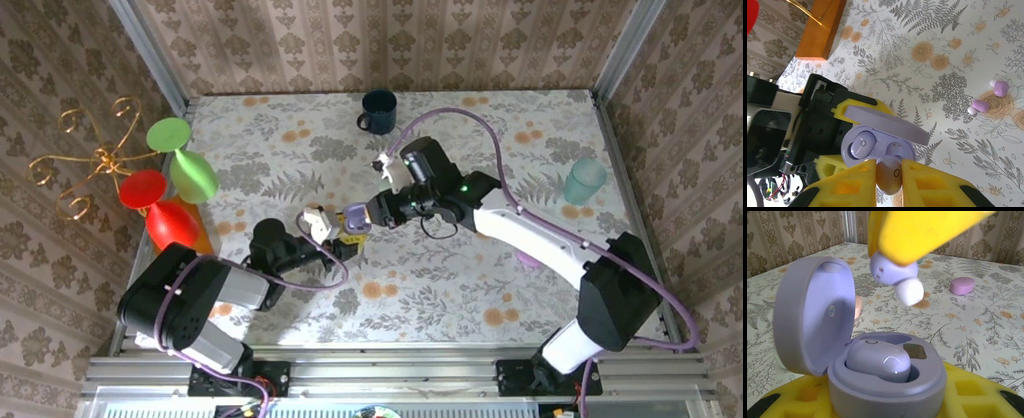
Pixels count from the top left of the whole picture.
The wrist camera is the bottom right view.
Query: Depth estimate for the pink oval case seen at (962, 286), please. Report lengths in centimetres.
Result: around 40.7 cm
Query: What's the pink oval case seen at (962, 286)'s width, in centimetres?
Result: around 5.2 cm
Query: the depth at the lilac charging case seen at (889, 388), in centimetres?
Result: around 4.7 cm
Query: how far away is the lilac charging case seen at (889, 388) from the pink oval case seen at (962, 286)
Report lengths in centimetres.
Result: around 40.0 cm
